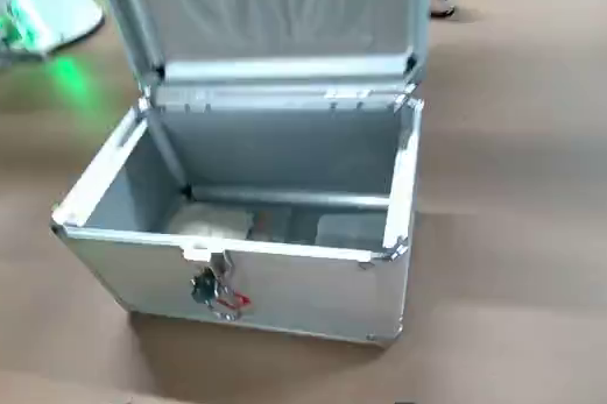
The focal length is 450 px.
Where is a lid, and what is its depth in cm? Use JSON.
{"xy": [193, 26], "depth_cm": 38.0}
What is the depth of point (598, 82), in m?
0.495
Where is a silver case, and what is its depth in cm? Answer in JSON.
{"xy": [295, 126], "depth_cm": 39.0}
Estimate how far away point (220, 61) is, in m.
0.398
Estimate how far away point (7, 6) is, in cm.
75.2
